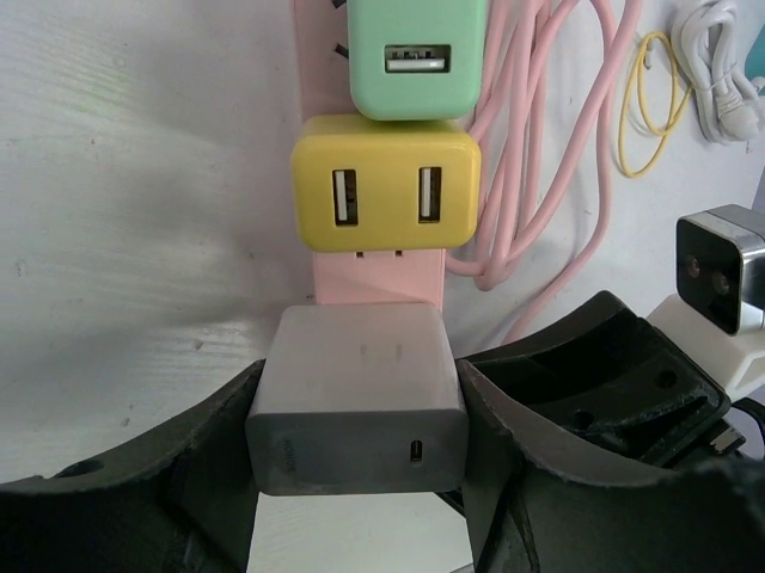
<question>How wide is the white plug block, for grasping purposes (cm)? Format: JSON</question>
<answer>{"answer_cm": 5.0}</answer>
<question>Distance of the green charger at column 416, row 57 from the lens (cm)? Format: JSON</question>
<answer>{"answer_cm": 10.2}</answer>
<question>I'm wondering how far the yellow charger at column 386, row 197 is from the white plug block at column 359, row 381. Answer in cm. Format: JSON</question>
<answer>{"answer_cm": 4.7}</answer>
